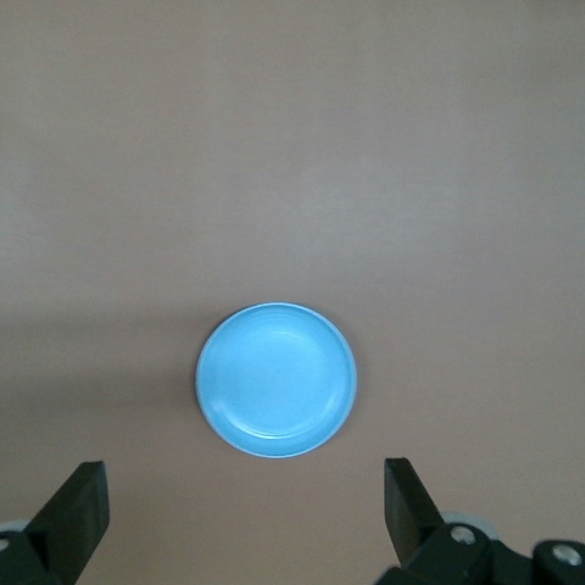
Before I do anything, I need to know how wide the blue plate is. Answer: ~7.9 in.
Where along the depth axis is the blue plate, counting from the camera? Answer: ~23.8 in.
